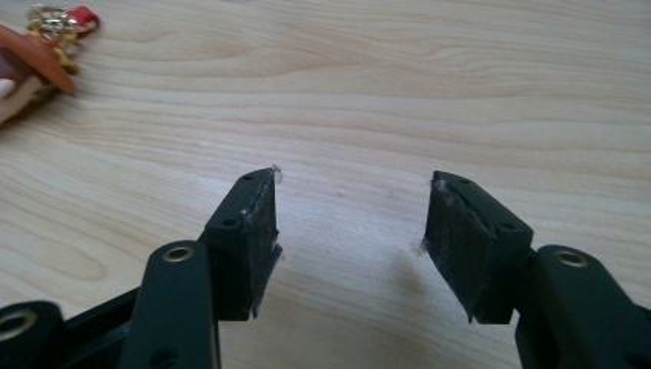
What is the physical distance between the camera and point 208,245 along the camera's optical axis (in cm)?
7.2

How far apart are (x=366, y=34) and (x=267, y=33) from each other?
0.181 feet

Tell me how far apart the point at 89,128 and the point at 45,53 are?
34 millimetres

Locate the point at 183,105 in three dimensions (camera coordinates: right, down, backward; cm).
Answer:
(-6.7, -3.8, -15.9)

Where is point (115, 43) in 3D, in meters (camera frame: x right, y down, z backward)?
(-0.116, -0.079, -0.185)

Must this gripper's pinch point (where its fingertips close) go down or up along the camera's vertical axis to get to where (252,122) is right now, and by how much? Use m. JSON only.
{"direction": "up", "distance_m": 0.037}

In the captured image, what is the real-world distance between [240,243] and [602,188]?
0.474 feet

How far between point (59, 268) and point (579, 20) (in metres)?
0.282

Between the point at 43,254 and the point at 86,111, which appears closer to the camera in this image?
the point at 43,254

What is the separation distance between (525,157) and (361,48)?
9.8 cm

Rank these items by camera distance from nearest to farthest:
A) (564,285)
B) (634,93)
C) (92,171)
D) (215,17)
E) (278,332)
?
1. (564,285)
2. (278,332)
3. (92,171)
4. (634,93)
5. (215,17)

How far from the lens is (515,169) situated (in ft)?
0.453

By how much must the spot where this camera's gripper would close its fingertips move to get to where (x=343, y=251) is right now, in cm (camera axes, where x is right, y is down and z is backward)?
(-0.2, 1.6, -0.8)

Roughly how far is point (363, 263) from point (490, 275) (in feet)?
0.167

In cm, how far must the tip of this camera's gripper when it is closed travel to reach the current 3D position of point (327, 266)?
2.3

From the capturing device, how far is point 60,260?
4.72 inches

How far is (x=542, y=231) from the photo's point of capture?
0.124 meters

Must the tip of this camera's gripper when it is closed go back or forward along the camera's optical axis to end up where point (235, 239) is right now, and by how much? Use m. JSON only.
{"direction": "back", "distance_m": 0.040}

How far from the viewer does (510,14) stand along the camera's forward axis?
194 millimetres

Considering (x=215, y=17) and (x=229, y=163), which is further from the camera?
(x=215, y=17)

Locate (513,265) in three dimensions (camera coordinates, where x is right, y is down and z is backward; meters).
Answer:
(0.041, 0.017, -0.072)

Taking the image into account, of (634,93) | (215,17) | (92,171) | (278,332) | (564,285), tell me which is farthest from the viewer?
(215,17)

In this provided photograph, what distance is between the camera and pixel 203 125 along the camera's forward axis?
0.152 m

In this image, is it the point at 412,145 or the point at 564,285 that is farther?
the point at 412,145

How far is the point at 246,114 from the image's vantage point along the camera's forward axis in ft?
0.509

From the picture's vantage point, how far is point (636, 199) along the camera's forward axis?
0.429 feet

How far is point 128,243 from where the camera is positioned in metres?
0.123
